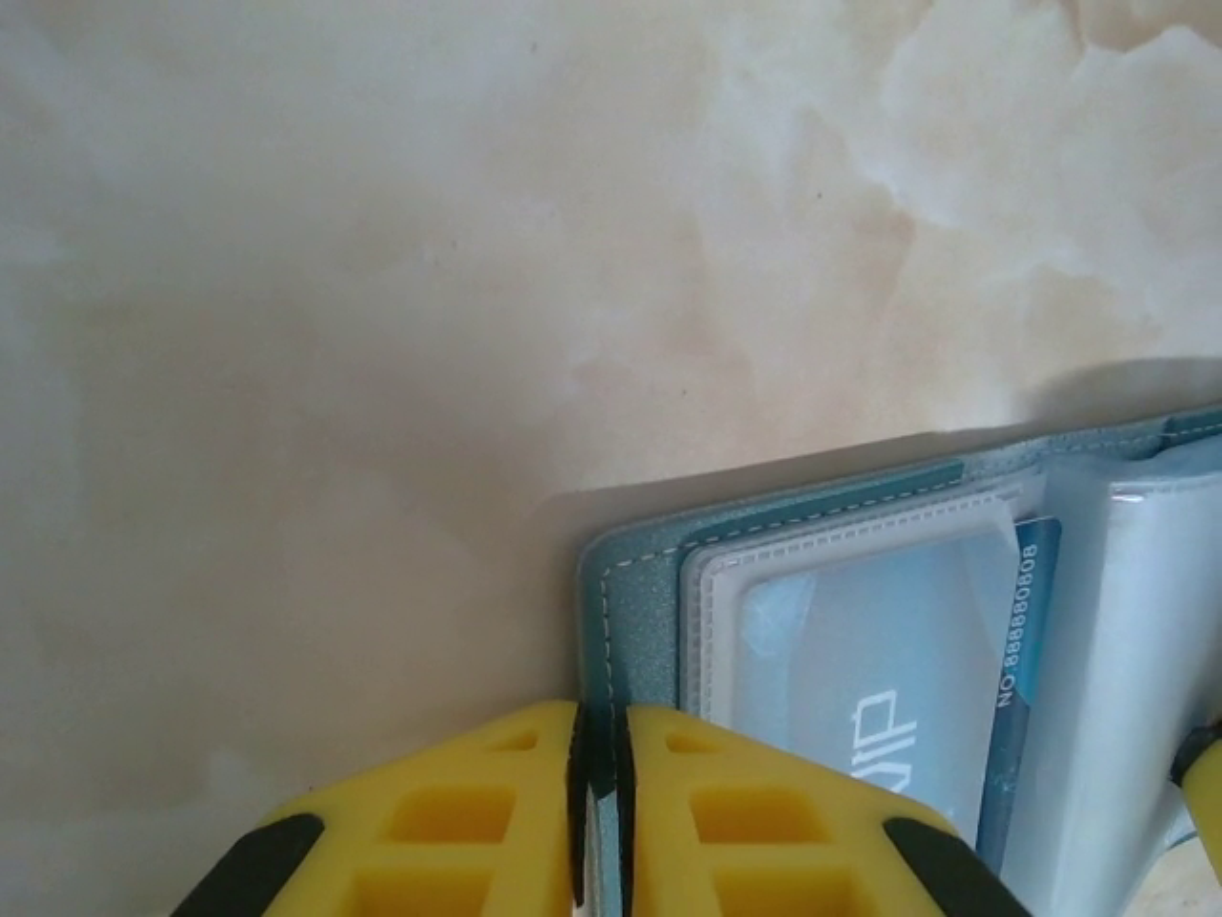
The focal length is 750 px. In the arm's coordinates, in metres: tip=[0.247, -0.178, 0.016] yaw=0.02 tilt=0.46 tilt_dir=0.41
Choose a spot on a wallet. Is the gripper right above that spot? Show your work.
Wallet: at (978, 631)
Spot straight below the gripper: (602, 735)
Gap right in the picture ≈ 0.061 m
Gap up in the picture ≈ 0.003 m
Picture right, in the arm's axes = (cos(yaw), sin(yaw)) = (cos(0.02), sin(0.02)) = (1.000, 0.020)
Picture up, in the arm's axes = (-sin(yaw), cos(yaw)) = (-0.020, 1.000)
Move = gap right · picture right + gap up · picture up = 0.061 · (1.000, 0.020) + 0.003 · (-0.020, 1.000) = (0.061, 0.004) m
Goal = tip + move = (0.247, -0.178) + (0.061, 0.004) = (0.308, -0.174) m
Distance to move = √(0.061² + 0.004²) = 0.061 m
Lined up (within 0.02 m)? 0.061 ≥ 0.02, so no
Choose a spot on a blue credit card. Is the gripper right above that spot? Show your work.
Blue credit card: at (1037, 533)
Spot straight below the gripper: (602, 735)
Gap right in the picture ≈ 0.072 m
Gap up in the picture ≈ 0.017 m
Picture right, in the arm's axes = (cos(yaw), sin(yaw)) = (cos(0.02), sin(0.02)) = (1.000, 0.020)
Picture up, in the arm's axes = (-sin(yaw), cos(yaw)) = (-0.020, 1.000)
Move = gap right · picture right + gap up · picture up = 0.072 · (1.000, 0.020) + 0.017 · (-0.020, 1.000) = (0.072, 0.018) m
Goal = tip + move = (0.247, -0.178) + (0.072, 0.018) = (0.319, -0.160) m
Distance to move = √(0.072² + 0.018²) = 0.074 m
Lined up (within 0.02 m)? 0.074 ≥ 0.02, so no
